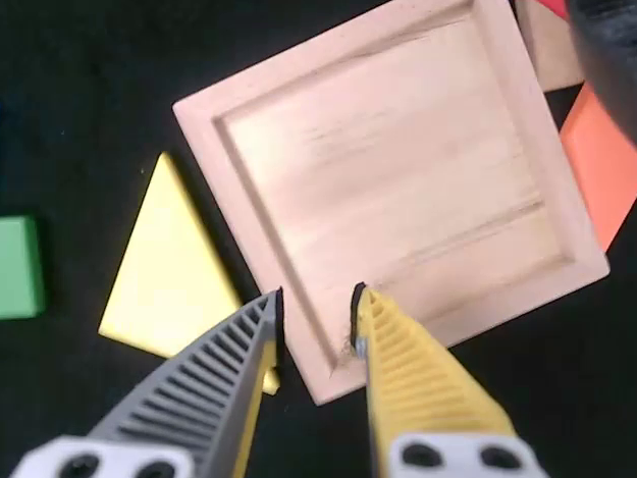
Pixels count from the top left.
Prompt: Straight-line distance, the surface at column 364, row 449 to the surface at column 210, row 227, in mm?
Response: 104

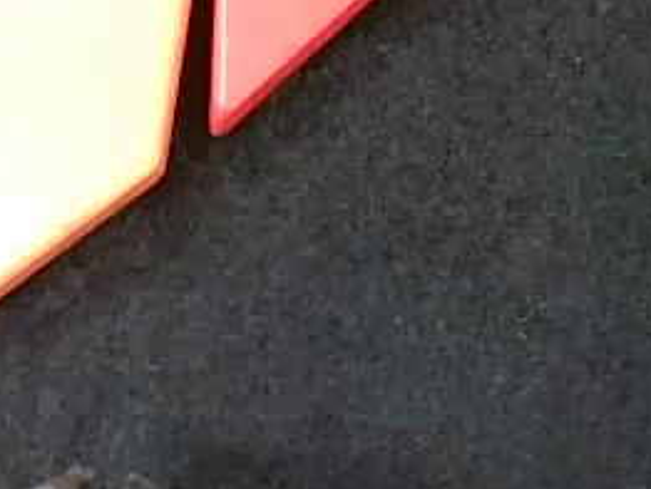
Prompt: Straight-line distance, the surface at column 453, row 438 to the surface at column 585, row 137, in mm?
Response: 41

